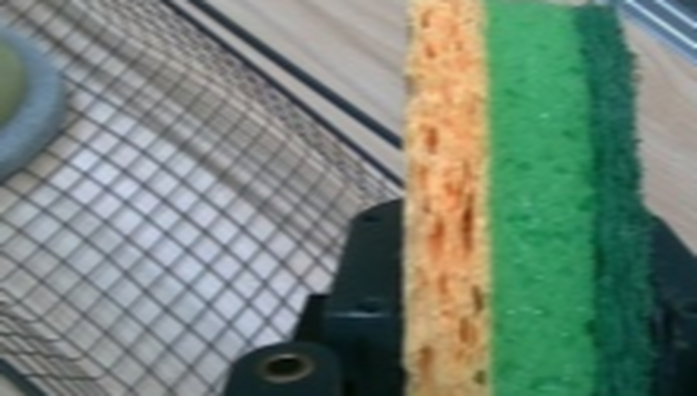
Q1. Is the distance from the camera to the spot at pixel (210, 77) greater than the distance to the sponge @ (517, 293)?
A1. Yep.

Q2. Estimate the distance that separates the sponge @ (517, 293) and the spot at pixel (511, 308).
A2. ~0.2 cm.

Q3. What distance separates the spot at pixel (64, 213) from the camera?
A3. ~34.9 cm.

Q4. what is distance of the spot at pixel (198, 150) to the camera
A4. ~36.3 cm.

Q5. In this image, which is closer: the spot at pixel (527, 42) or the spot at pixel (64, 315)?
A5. The spot at pixel (527, 42).

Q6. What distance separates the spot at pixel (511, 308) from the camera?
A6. ~6.8 cm.

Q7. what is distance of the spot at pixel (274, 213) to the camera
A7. ~35.2 cm.

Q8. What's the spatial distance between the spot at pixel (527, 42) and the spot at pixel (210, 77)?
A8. ~31.7 cm.

